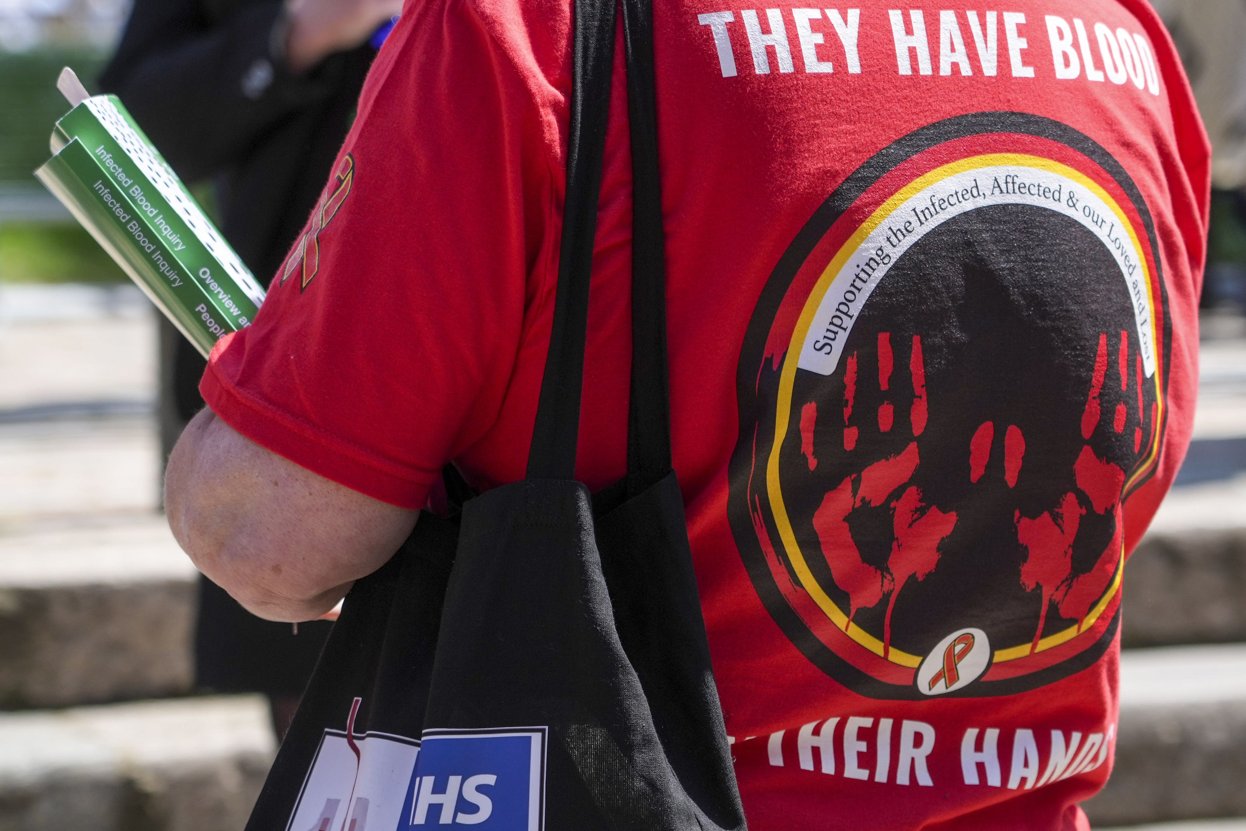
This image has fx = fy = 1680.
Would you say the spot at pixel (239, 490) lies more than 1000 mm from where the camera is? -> no
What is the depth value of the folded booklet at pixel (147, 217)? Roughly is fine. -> 882 mm
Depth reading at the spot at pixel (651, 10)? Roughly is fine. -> 798 mm
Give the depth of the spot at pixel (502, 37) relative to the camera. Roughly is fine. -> 766 mm
